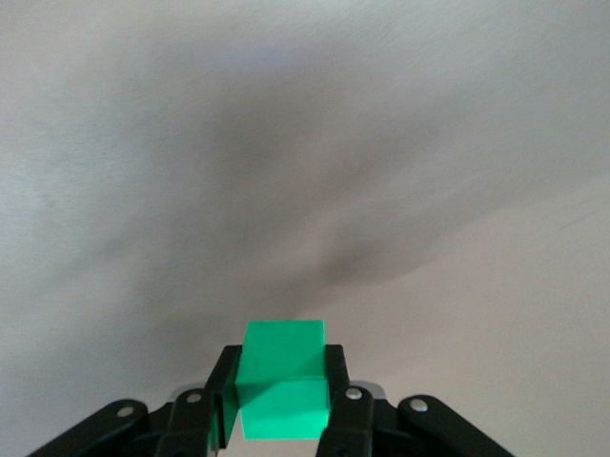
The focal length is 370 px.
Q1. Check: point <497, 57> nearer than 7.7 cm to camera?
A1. No

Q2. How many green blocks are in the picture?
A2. There is one green block.

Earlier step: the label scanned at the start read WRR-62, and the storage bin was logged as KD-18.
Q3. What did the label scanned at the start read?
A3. WRR-62

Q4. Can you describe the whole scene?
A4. At the bottom of the view, two black gripper fingers with silver screws hold a bright green block between them. The rest of the view is a plain greyish-beige surface with blurry dark shadows across it. No other objects can be seen on it.

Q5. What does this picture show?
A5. A black two-fingered gripper is holding a green block in front of a plain, pale surface with soft shadows on it.

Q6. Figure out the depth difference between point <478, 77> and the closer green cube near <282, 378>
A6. 3.2 cm

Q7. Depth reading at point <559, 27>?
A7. 15.9 cm

